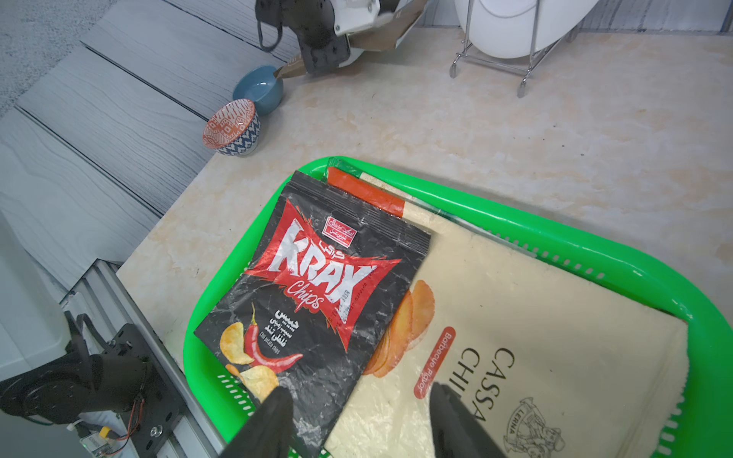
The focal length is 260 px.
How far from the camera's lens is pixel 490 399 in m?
0.161

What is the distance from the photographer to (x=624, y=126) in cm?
29.6

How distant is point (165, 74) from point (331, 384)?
0.607m

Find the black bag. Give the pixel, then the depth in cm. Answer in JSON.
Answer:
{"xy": [317, 292], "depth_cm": 23.2}

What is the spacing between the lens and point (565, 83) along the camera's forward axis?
13.44 inches

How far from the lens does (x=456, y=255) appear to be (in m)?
0.202

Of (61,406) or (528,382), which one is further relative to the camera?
(61,406)

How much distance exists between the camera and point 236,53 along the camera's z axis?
556mm

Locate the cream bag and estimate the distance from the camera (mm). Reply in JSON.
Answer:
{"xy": [535, 336], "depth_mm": 166}

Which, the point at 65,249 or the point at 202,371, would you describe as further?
the point at 65,249

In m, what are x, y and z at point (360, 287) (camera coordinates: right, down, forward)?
(0.000, 0.035, 0.220)

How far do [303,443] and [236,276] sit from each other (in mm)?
170

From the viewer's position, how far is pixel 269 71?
0.547m

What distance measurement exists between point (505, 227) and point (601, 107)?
0.812ft

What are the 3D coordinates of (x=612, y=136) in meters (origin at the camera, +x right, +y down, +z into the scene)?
(0.289, -0.115, 0.295)

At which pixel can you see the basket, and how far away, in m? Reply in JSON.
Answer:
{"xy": [594, 254], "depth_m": 0.180}

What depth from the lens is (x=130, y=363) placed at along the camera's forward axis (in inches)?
13.34

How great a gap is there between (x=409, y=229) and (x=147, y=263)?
0.500m

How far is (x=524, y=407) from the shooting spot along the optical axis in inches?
6.09

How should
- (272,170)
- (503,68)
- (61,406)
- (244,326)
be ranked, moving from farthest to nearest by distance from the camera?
(272,170) > (503,68) > (61,406) > (244,326)
